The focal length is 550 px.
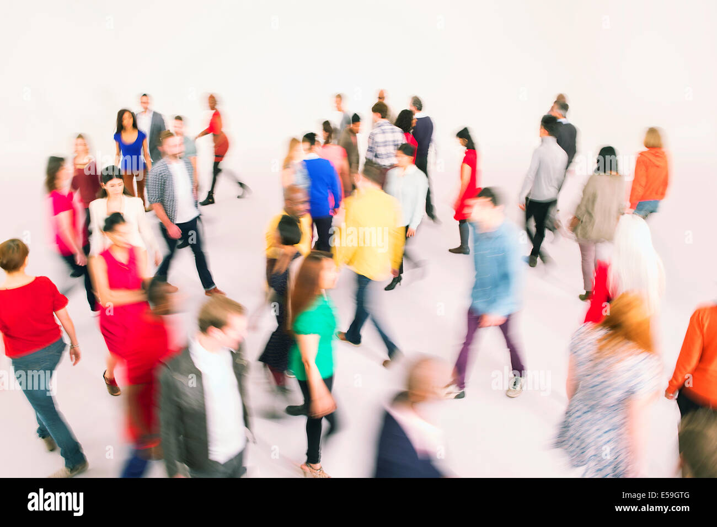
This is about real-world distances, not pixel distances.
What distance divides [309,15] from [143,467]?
11137 millimetres

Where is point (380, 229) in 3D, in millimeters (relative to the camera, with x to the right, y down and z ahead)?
(150, -232, 3721)

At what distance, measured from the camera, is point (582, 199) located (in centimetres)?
452

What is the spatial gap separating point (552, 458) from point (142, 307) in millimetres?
2404

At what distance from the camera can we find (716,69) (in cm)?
1181

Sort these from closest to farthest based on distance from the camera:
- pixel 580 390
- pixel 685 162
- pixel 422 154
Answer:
pixel 580 390 → pixel 422 154 → pixel 685 162

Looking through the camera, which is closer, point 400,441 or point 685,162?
point 400,441

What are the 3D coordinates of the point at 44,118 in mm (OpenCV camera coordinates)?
(-6580, -3033, 11578)

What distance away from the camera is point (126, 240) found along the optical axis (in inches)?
119

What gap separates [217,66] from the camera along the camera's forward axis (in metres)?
12.0

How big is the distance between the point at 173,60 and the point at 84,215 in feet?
27.1

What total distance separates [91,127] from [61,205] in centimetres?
861

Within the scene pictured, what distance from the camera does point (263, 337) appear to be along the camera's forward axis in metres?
4.37

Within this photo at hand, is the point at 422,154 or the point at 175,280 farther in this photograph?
the point at 422,154

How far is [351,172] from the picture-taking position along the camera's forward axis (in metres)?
6.45

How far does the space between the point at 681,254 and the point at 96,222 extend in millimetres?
5853

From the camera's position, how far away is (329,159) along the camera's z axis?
19.4 feet

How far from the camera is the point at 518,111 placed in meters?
12.5

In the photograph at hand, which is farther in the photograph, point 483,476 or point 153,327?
point 483,476

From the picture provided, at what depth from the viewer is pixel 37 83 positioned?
11.4 metres

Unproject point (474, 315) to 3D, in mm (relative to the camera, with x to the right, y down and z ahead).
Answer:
(699, 314, 3326)

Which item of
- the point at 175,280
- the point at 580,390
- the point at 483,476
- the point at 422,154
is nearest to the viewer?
the point at 580,390

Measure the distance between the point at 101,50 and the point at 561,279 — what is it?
34.5ft
